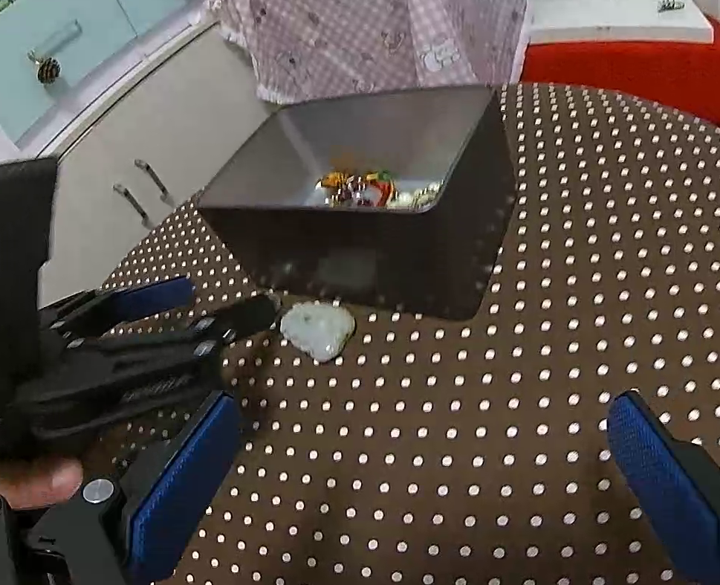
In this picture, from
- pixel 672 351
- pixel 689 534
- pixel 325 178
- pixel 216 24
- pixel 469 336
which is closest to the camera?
pixel 689 534

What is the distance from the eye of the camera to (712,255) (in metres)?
0.17

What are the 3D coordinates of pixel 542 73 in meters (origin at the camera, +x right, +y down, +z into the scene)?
(0.511, -0.631, 1.135)

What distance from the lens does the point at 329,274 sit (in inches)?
8.76

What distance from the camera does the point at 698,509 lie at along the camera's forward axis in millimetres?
58

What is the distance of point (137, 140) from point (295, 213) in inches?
30.32

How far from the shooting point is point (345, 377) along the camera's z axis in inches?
8.33

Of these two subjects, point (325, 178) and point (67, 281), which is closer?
point (325, 178)

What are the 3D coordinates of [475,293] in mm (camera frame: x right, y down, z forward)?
(51, 1, 201)

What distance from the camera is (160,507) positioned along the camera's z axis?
73mm

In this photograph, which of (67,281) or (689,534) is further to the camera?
(67,281)

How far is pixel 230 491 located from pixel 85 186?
2.403 ft

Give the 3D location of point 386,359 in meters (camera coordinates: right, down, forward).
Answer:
(0.012, 0.031, 0.210)

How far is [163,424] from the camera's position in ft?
0.78

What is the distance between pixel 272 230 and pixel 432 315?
0.09 m

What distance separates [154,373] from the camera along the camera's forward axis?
162 mm

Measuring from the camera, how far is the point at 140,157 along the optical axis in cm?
80.2

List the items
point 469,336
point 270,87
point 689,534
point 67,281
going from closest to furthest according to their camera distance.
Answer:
point 689,534
point 469,336
point 67,281
point 270,87

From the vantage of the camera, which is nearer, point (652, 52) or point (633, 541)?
point (633, 541)

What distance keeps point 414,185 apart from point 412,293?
0.10 m

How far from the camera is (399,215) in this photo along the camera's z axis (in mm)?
165

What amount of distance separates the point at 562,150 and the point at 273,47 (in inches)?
36.79

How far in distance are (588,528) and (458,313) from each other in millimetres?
109
